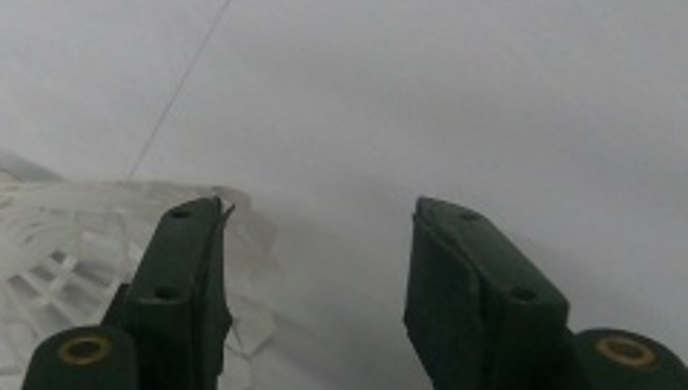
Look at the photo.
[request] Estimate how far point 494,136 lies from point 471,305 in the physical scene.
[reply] The real-world distance between point 471,305 and point 494,136 is approximately 6.8 centimetres.
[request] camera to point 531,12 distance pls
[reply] Point 531,12 sits 15.2 centimetres from the camera.
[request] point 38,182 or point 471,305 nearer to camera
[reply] Of point 38,182 and point 471,305, the shallower in depth is point 471,305.
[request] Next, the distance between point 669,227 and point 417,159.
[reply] The estimated distance from point 417,159 to point 669,227 is 5.1 centimetres.
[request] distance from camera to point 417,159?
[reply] The photo places point 417,159 at a depth of 13.9 centimetres.
